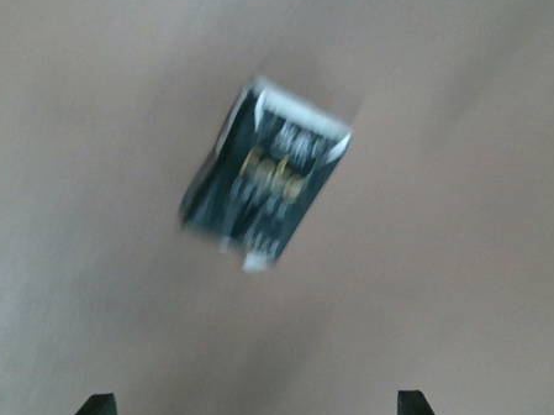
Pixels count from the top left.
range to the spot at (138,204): 23.8 centimeters
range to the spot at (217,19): 21.5 centimeters
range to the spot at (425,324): 28.6 centimeters
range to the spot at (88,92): 21.8 centimeters
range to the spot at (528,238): 27.6 centimeters
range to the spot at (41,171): 22.6 centimeters
